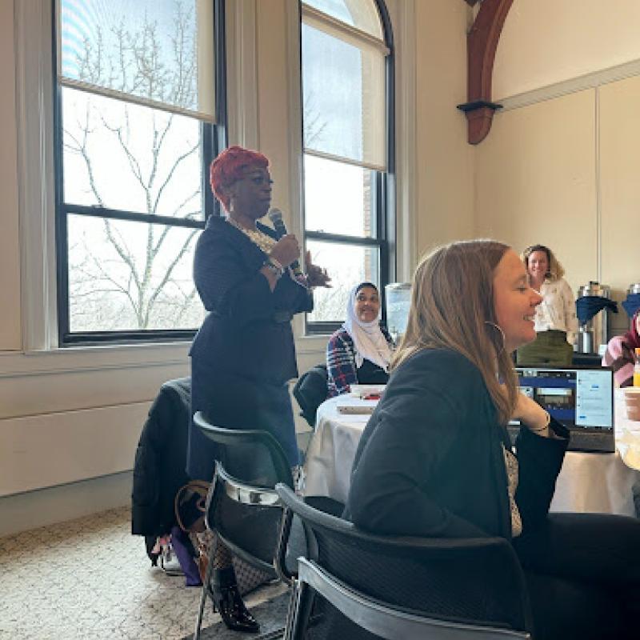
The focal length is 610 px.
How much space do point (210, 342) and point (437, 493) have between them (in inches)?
43.6

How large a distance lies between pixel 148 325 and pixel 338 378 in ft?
4.43

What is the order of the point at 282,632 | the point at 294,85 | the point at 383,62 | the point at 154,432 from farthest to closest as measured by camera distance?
the point at 383,62 → the point at 294,85 → the point at 154,432 → the point at 282,632

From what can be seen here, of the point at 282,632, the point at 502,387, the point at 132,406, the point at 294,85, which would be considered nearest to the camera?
the point at 502,387

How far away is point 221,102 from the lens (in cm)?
384

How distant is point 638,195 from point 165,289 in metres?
3.74

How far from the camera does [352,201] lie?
4.86m

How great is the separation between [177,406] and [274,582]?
2.48 ft

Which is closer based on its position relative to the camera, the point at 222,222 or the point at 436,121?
the point at 222,222

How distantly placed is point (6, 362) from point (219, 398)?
155 cm

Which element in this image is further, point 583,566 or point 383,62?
point 383,62

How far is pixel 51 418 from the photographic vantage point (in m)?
2.98

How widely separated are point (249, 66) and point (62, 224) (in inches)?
63.3

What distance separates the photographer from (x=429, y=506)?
838 mm

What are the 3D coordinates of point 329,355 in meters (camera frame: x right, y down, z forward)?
(0.04, 0.17, 2.93)

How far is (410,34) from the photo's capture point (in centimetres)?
506

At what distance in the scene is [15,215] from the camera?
291cm

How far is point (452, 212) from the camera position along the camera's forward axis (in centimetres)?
561

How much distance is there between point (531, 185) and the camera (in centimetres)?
545

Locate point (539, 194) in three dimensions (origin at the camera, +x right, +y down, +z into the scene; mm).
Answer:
(1959, -1117, 5402)

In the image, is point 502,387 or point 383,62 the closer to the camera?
point 502,387

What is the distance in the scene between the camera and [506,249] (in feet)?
3.60

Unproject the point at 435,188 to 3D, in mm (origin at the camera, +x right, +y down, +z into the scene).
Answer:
(1032, -1175, 5406)
